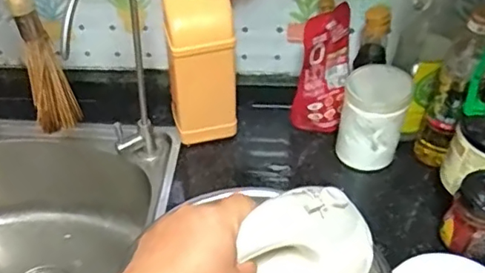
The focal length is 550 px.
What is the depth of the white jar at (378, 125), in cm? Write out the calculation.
Endpoints: (386, 64), (356, 170)
Real size ≈ 15.2 cm
Size in pixels = sqrt((386 - 356)^2 + (170 - 64)^2) = 110 px
Depth = focal length * real size / size in pixels = 550 * 15.2 / 110 = 76.0 cm
